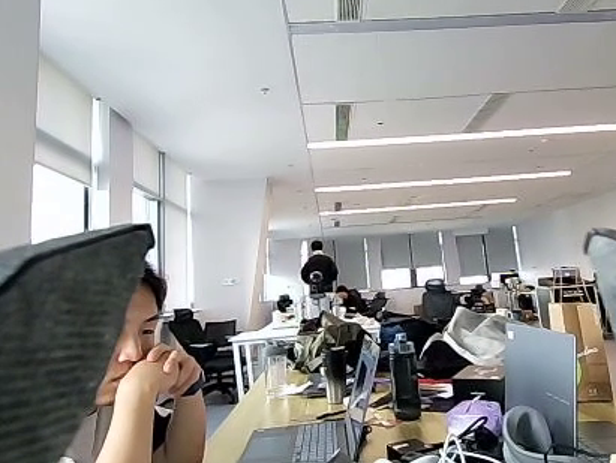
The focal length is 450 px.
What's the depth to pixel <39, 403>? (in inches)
About 2.6in.
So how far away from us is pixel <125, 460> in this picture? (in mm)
About 680mm.
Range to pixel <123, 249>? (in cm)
About 8.4cm.
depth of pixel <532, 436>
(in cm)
About 76.6cm.
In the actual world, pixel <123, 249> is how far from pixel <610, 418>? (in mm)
About 1199mm.
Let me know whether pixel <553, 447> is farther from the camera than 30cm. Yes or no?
Yes.
